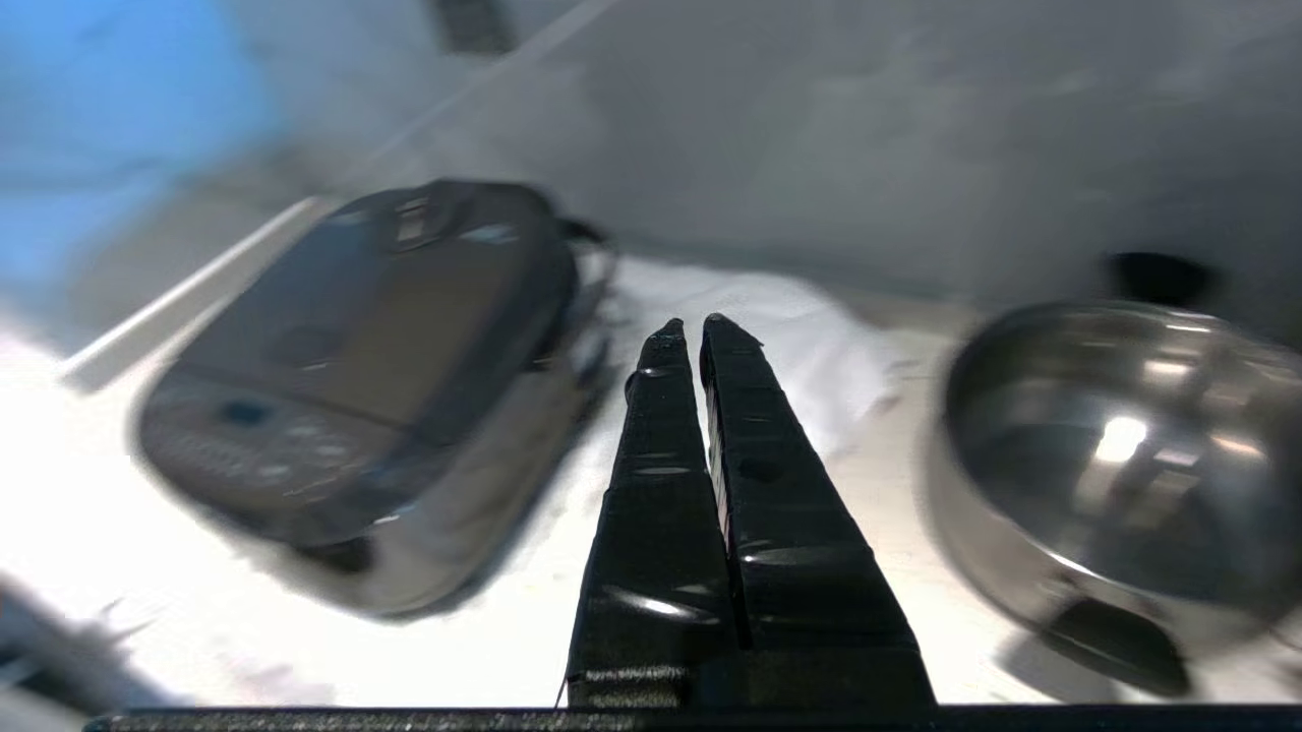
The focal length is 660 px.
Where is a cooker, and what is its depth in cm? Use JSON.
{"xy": [376, 377], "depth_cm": 43.1}
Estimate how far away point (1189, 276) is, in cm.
49.6
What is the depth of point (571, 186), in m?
0.768
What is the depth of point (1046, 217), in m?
0.539
